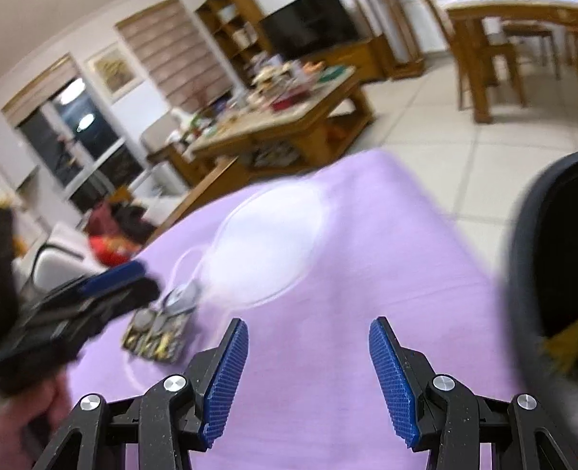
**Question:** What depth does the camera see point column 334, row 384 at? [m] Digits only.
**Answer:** 0.164

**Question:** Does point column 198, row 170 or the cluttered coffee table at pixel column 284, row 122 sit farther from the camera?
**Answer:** point column 198, row 170

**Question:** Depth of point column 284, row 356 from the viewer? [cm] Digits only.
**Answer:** 20.1

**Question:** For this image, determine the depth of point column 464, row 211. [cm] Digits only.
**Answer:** 110.5

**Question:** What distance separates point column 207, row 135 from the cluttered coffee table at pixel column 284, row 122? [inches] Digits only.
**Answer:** 39.8

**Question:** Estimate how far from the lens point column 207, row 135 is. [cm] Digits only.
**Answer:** 235.1

